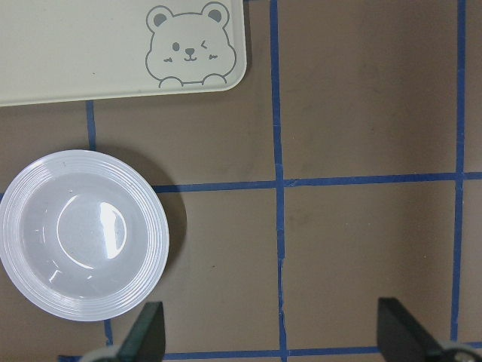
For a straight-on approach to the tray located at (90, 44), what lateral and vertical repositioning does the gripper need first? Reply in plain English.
206 mm left and 198 mm up to line up with the tray.
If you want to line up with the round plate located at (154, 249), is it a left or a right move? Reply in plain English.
Left, no doubt.
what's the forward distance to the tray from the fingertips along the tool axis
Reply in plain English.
307 mm ahead.
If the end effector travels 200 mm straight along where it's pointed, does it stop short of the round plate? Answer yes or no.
yes
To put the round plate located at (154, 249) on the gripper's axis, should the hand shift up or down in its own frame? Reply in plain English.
For pointing at the round plate located at (154, 249), the required vertical shift in the tool frame is down.
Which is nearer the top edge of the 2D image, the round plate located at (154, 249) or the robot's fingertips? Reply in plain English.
The round plate located at (154, 249) is closer to the top edge than the robot's fingertips.
